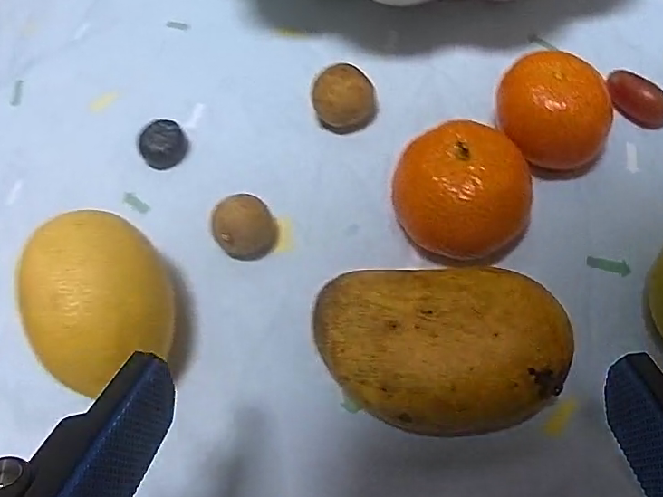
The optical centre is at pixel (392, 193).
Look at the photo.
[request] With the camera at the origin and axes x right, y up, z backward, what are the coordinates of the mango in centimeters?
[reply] (1.4, -3.8, -14.2)
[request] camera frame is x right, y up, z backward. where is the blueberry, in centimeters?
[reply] (-9.2, 2.5, -21.6)
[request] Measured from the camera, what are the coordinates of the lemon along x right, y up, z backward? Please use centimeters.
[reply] (-8.4, -2.7, -14.1)
